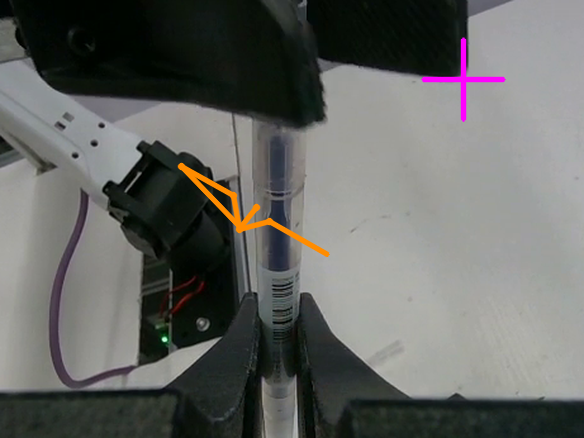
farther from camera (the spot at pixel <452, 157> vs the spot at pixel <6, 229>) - The spot at pixel <6, 229>
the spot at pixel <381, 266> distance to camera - 46.9 cm
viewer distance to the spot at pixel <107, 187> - 41.3 cm
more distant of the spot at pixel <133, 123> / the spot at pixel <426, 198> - The spot at pixel <133, 123>
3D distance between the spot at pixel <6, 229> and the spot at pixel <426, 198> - 57.0 cm
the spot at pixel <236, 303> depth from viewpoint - 48.8 cm
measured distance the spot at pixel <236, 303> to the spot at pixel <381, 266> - 14.6 cm
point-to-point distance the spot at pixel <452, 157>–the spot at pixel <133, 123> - 45.8 cm
